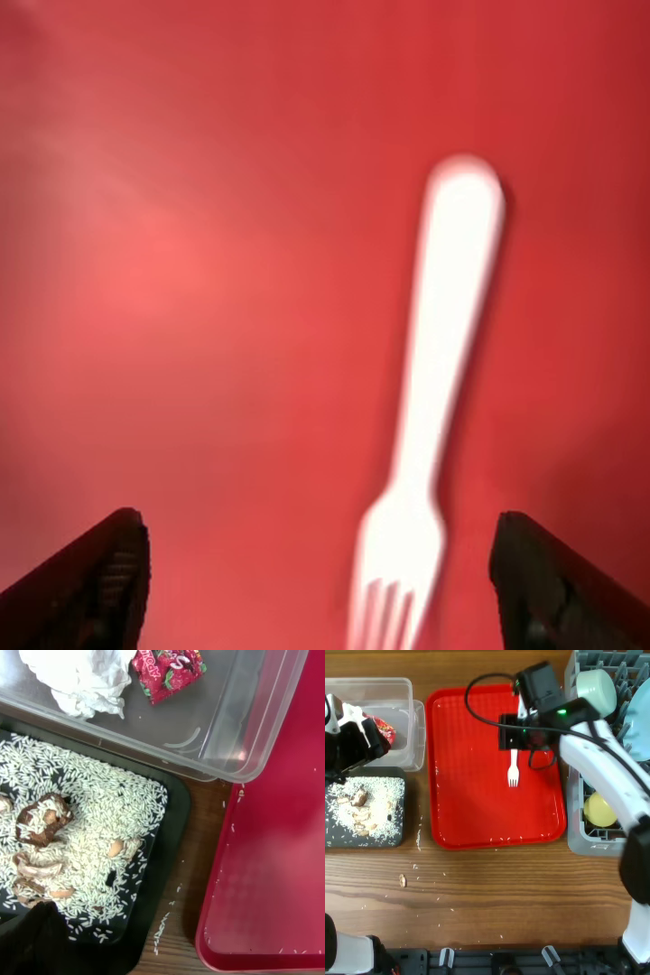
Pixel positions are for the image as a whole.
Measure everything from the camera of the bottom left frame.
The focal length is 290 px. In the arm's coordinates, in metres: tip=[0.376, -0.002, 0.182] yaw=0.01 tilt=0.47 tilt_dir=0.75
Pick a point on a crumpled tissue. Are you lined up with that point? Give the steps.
Crumpled tissue: pixel (83, 682)
Where the gripper would land: (131, 821)
Offset right in the picture ≈ -0.037 m
Offset up in the picture ≈ 0.110 m
Picture right, in the arm's axes = (cos(yaw), sin(yaw)) = (cos(0.01), sin(0.01)) = (1.000, 0.010)
Picture up, in the arm's axes = (-sin(yaw), cos(yaw)) = (-0.010, 1.000)
Move = offset right × picture right + offset up × picture up = -0.037 × (1.000, 0.010) + 0.110 × (-0.010, 1.000) = (-0.038, 0.110) m
Target = tip + move = (0.376, -0.002) + (-0.038, 0.110) = (0.338, 0.108) m
Length of the move = √((-0.038)² + 0.110²) = 0.116 m
Lined up (within 0.02 m)? 0.116 ≥ 0.02, so no
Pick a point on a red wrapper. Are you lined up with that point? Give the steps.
Red wrapper: pixel (167, 669)
Where the gripper would land: (131, 821)
Offset right in the picture ≈ 0.028 m
Offset up in the picture ≈ 0.130 m
Picture right, in the arm's axes = (cos(yaw), sin(yaw)) = (cos(0.01), sin(0.01)) = (1.000, 0.010)
Picture up, in the arm's axes = (-sin(yaw), cos(yaw)) = (-0.010, 1.000)
Move = offset right × picture right + offset up × picture up = 0.028 × (1.000, 0.010) + 0.130 × (-0.010, 1.000) = (0.027, 0.130) m
Target = tip + move = (0.376, -0.002) + (0.027, 0.130) = (0.403, 0.128) m
Length of the move = √(0.027² + 0.130²) = 0.133 m
Lined up (within 0.02 m)? 0.133 ≥ 0.02, so no
